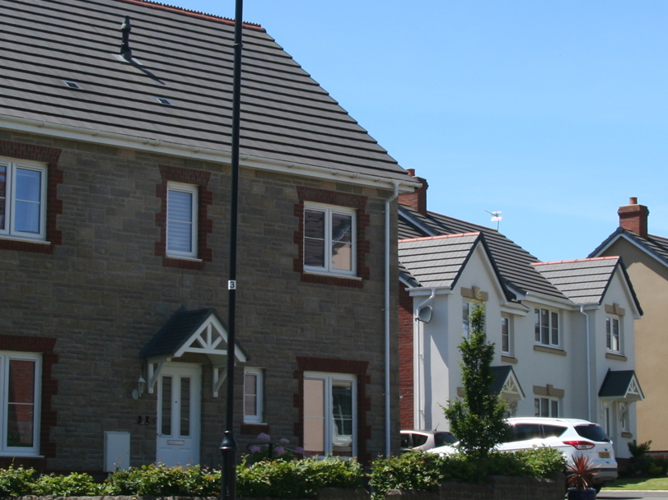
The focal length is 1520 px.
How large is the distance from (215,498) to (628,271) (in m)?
37.4

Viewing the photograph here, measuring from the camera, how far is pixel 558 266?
52.4 metres

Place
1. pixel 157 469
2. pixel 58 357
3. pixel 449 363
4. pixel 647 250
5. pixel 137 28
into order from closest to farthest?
pixel 157 469 → pixel 58 357 → pixel 137 28 → pixel 449 363 → pixel 647 250

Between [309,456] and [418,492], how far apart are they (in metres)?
4.16

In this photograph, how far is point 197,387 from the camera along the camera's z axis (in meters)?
28.2

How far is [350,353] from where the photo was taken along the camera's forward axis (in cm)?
3036

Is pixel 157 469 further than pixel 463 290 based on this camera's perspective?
No

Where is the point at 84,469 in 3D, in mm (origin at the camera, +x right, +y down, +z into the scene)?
(-4265, 3760, 26126)

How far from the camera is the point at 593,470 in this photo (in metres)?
34.6

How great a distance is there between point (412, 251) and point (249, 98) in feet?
45.2

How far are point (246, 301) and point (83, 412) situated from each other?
3994 millimetres

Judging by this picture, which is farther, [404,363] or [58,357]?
[404,363]

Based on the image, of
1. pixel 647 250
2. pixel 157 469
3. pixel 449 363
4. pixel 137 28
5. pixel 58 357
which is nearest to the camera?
pixel 157 469

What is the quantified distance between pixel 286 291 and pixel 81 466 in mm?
5556

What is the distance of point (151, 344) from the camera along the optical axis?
1072 inches

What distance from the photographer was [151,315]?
2752cm

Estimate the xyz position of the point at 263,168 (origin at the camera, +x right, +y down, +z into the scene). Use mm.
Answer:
(-1368, -1583, 29259)

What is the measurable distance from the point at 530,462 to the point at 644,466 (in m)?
22.2

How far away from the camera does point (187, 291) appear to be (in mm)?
28187

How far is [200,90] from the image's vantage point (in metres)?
30.7

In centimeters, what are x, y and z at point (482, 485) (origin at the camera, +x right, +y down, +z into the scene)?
(260, 412, 2675)

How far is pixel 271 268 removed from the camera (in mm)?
29168

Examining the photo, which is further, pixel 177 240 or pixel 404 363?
pixel 404 363
